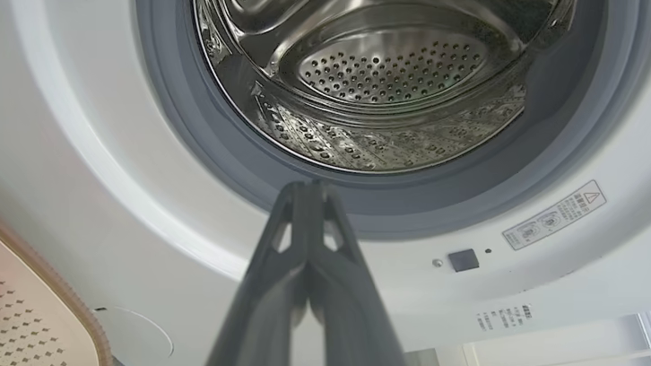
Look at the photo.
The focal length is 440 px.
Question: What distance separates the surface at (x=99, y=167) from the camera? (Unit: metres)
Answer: Along the camera's viewing axis, the surface at (x=99, y=167) is 0.373 metres out.

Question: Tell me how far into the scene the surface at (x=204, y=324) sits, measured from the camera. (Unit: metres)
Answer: The range from the camera to the surface at (x=204, y=324) is 0.479 metres.

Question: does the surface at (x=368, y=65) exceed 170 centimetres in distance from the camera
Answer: No

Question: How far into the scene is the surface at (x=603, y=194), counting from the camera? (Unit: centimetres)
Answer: Relative to the camera, the surface at (x=603, y=194) sits at a depth of 34.4 centimetres.

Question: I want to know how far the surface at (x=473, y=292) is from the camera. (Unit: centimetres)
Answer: The camera is separated from the surface at (x=473, y=292) by 41.1 centimetres.

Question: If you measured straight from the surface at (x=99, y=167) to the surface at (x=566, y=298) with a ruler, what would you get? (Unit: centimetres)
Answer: The actual distance between the surface at (x=99, y=167) and the surface at (x=566, y=298) is close to 41.9 centimetres.

